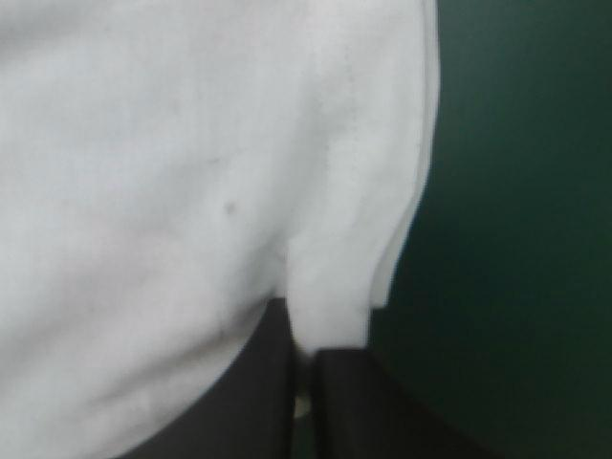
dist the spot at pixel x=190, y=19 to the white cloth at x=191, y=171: 3.1 centimetres
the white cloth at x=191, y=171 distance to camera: 10.3 centimetres
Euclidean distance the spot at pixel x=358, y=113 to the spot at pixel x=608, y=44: 5.2 centimetres
